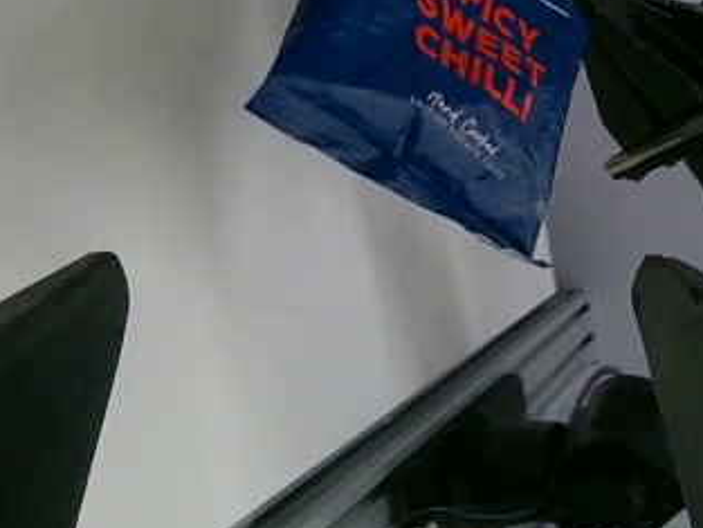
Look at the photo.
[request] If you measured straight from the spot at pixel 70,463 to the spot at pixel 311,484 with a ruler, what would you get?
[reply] Best guess: 33.3 cm.
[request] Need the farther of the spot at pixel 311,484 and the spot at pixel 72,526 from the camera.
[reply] My answer is the spot at pixel 311,484.
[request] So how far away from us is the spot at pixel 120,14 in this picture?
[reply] About 35.7 cm from the camera.
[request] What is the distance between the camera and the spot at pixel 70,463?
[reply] The camera is 13.3 cm from the spot at pixel 70,463.
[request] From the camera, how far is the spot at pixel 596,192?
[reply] Maybe 82.4 cm.
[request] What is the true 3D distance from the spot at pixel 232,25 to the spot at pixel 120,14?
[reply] I get 7.4 cm.
